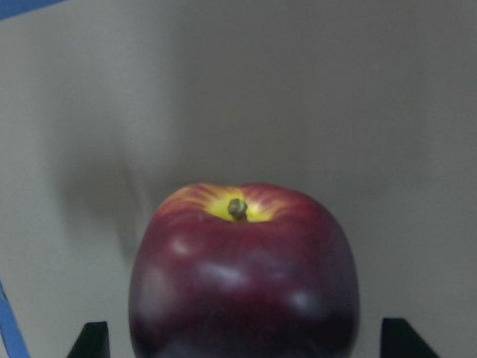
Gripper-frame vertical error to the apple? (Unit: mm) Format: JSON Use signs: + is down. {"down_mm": -24}
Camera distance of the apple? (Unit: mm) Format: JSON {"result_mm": 127}
